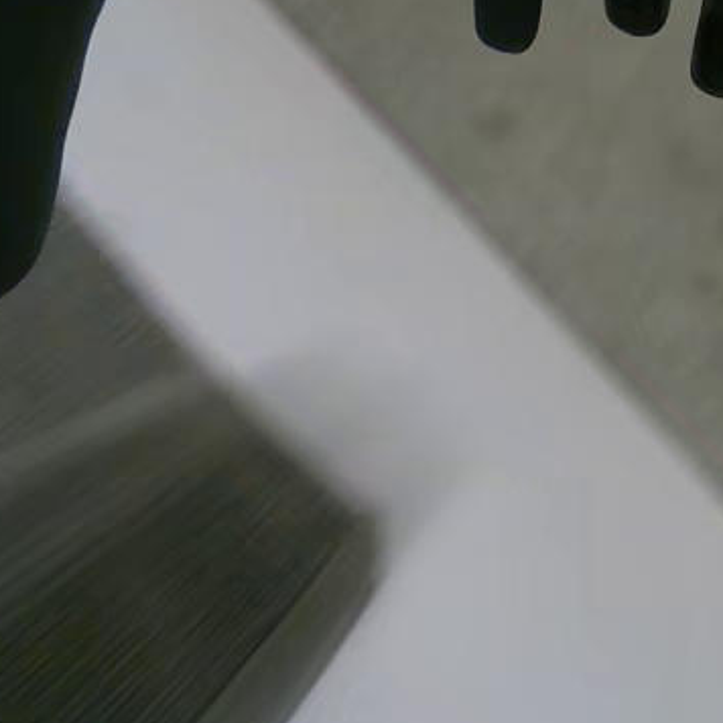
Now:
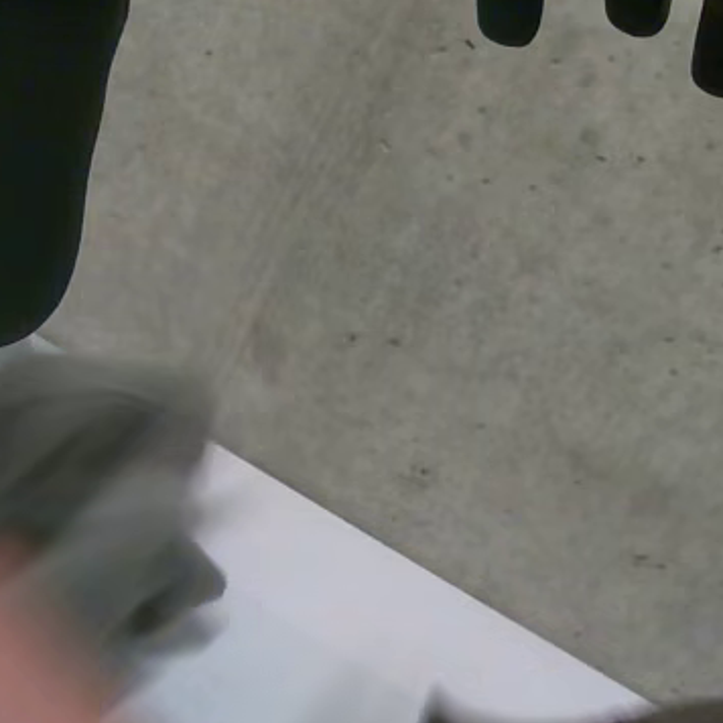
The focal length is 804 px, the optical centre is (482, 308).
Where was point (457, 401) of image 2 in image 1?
[567, 47]
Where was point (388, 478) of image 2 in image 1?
[463, 116]
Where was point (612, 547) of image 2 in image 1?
[682, 262]
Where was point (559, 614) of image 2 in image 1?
[599, 316]
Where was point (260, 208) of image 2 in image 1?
out of view
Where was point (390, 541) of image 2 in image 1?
[445, 186]
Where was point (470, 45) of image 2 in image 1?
out of view
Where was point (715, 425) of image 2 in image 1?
out of view
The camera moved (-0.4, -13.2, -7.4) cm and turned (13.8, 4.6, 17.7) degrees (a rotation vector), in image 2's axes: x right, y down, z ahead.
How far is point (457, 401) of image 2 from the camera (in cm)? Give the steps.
In image 1: (567, 47)
Lens distortion: small
Corrected for the turn = (567, 47) rotated by (-13.8, -4.6, -17.7) degrees = (450, 244)
Disparity in y = 244 - 401 = -157 px
Pixels from centre = 244 - 308 = -64 px
Depth = (focal length * move down - pixels from centre * move ahead) / disparity = (804 * (-13.2) - (-64) * (-7.4)) / (-157) = (-10612.8 - 473.6) / (-157) = -11086.4 / (-157) = 70.6 cm
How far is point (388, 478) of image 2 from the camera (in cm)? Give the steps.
In image 1: (463, 116)
Lens distortion: small
Corrected for the turn = (463, 116) rotated by (-13.8, -4.6, -17.7) degrees = (373, 334)
Disparity in y = 334 - 478 = -144 px
Pixels from centre = 334 - 308 = 26 px
Depth = (focal length * move down - pixels from centre * move ahead) / disparity = (804 * (-13.2) - 26 * (-7.4)) / (-144) = (-10612.8 - (-192.4)) / (-144) = -10420.4 / (-144) = 72.4 cm
